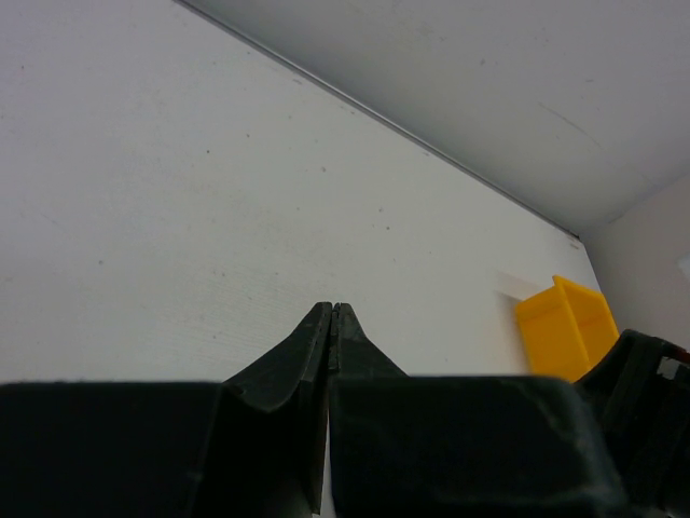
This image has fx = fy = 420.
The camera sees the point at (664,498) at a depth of 17.8 cm.
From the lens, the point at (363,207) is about 50.6 cm away.
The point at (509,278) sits 62.2 cm from the camera.
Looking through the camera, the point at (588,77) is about 62.7 cm away.
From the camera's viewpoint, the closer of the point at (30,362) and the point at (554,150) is the point at (30,362).
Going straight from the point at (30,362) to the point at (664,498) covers 33.9 cm.
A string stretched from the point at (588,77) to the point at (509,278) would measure 32.7 cm.
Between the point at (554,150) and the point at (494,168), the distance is 10.4 cm.
